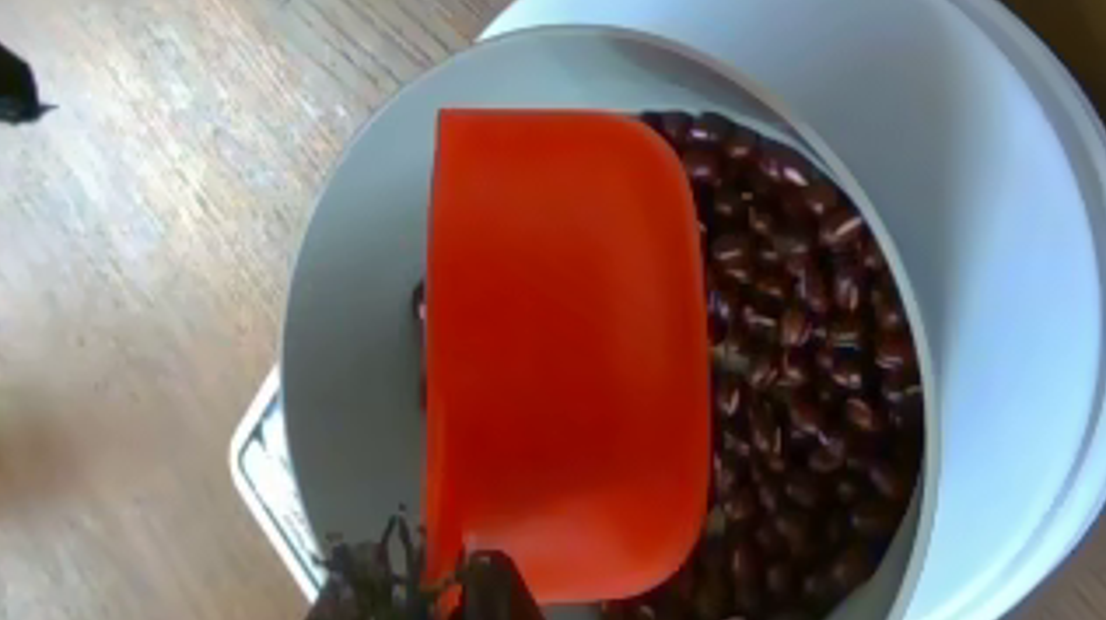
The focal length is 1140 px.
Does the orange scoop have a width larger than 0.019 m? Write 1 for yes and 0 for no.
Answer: 1
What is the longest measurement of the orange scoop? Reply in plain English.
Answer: I'd say 0.054 m.
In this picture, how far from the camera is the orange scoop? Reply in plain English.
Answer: About 0.119 m.
